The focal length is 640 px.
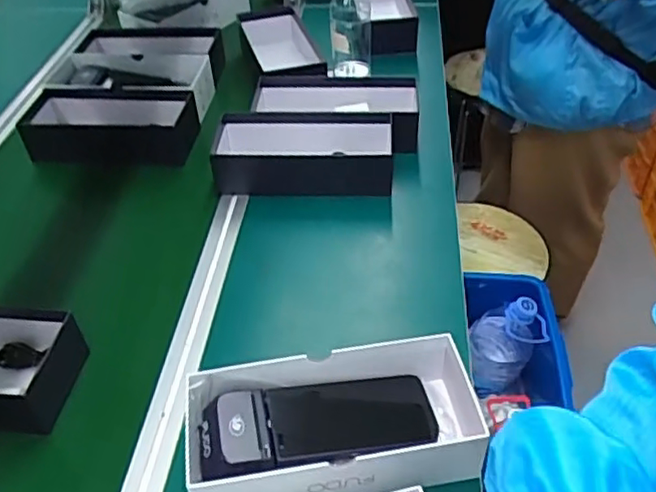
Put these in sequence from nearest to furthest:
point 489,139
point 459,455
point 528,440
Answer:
point 528,440 < point 459,455 < point 489,139

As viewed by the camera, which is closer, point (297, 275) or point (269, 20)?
point (297, 275)

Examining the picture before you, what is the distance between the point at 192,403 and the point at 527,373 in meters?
0.607

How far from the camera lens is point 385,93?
102.7cm

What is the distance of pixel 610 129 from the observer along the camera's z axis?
3.582ft

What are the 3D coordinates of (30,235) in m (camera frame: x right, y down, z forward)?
(-0.497, -0.018, 1.073)

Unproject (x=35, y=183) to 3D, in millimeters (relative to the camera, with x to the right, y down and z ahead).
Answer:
(-469, -100, 1031)

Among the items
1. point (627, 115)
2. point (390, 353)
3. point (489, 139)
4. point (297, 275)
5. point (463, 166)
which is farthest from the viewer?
point (463, 166)

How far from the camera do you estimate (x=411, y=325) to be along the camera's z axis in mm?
772

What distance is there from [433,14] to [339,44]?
1.319 feet

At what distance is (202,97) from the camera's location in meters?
1.075

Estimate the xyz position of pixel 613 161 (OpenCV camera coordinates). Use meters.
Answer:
(0.516, -0.152, 1.163)

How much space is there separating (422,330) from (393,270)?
0.088 m

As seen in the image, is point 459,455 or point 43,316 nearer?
point 459,455

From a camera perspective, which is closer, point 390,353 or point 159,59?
point 390,353

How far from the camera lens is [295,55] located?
1.267 metres

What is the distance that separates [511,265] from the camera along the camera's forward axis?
3.781 feet

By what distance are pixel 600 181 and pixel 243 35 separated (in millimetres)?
724

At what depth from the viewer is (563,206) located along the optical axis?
1300 mm

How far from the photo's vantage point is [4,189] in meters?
1.024

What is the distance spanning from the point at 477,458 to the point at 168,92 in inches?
28.77

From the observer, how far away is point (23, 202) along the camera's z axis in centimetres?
104.4

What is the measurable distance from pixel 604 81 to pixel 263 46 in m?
0.602
